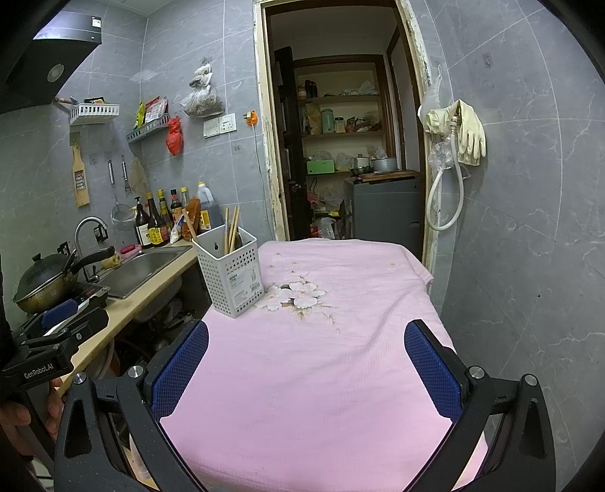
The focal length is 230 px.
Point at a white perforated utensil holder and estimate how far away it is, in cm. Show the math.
Position in the image: (234, 282)
Endpoints: (204, 279), (259, 262)
Apparent size = √((259 − 204)² + (279 − 262)²) = 58 px
Real size ≈ 12.3 cm
Depth = focal length × real size / apparent size = 230 × 12.3 / 58 = 48.8 cm
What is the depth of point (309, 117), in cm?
195.9
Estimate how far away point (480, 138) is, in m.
0.55
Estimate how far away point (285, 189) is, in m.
1.09
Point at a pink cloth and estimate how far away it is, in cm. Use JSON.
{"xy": [305, 393], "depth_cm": 28.3}
